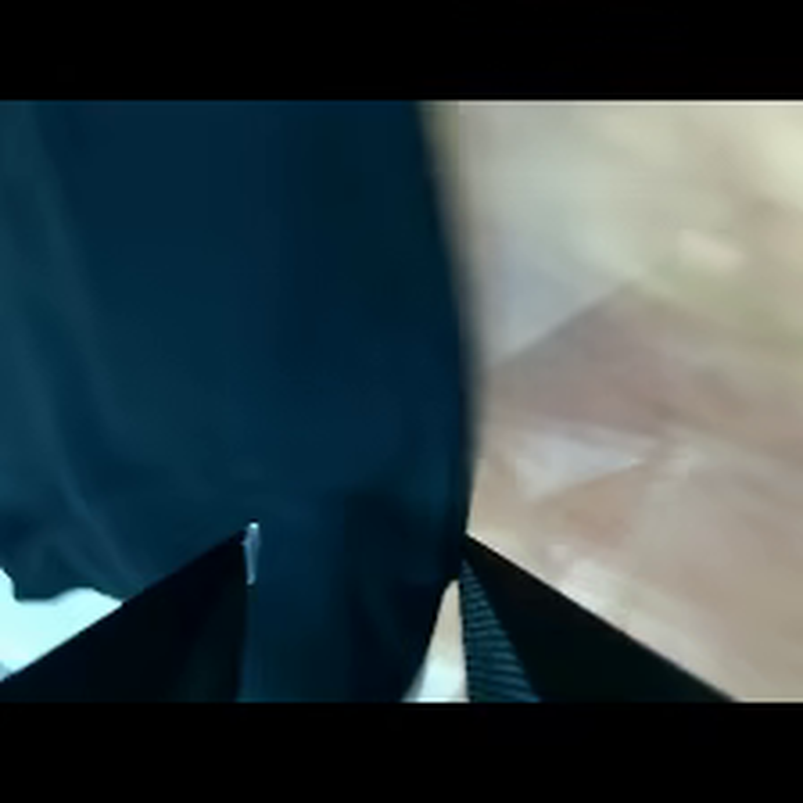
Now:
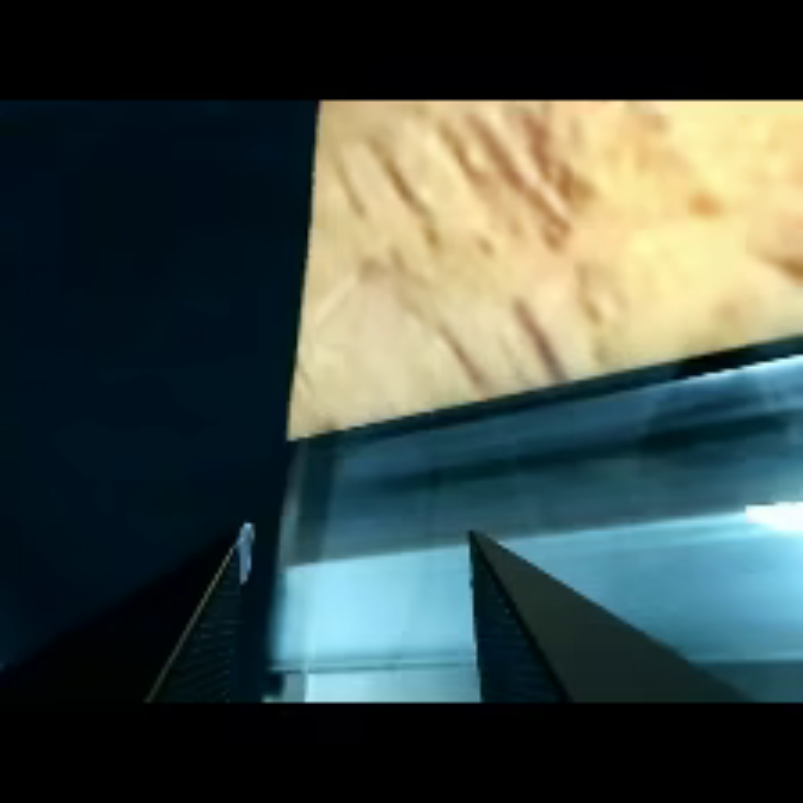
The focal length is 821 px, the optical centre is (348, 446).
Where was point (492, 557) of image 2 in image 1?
on the gripper
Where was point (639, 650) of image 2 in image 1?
on the gripper
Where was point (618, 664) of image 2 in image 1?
on the gripper
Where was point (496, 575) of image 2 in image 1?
on the gripper
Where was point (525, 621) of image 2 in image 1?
on the gripper
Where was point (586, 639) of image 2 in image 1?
on the gripper
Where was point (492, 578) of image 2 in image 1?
on the gripper
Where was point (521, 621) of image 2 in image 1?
on the gripper
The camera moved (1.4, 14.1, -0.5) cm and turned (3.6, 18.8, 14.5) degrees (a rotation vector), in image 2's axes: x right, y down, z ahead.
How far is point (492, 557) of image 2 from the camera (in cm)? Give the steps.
Match in image 1: it moves with the camera, so can't triangulate
Depth ≈ 18.1 cm
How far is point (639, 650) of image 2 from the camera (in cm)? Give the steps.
Match in image 1: it moves with the camera, so can't triangulate
Depth ≈ 13.7 cm
